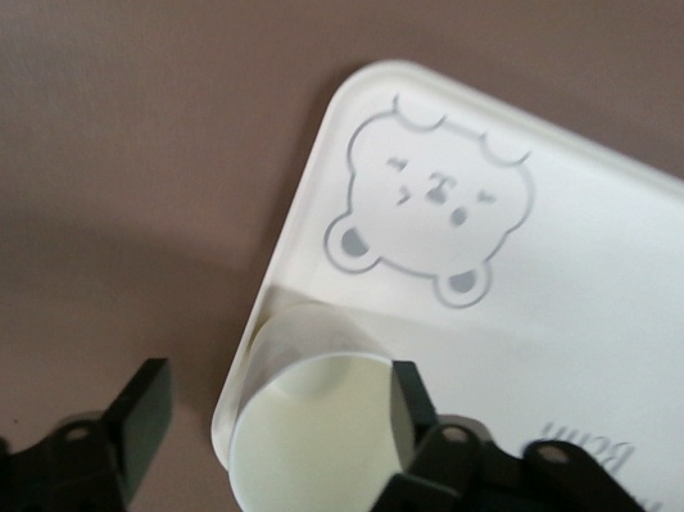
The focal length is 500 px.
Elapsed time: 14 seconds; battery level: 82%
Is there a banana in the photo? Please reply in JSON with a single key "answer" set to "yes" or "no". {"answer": "no"}
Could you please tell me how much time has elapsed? The elapsed time is 14 seconds.
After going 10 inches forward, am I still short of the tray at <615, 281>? no
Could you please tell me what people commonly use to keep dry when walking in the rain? An umbrella
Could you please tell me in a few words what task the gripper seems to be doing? Handling a white cup on a tray
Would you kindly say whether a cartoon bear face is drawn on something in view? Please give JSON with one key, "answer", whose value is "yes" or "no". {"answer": "yes"}
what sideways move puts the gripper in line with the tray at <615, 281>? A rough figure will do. right 7 inches
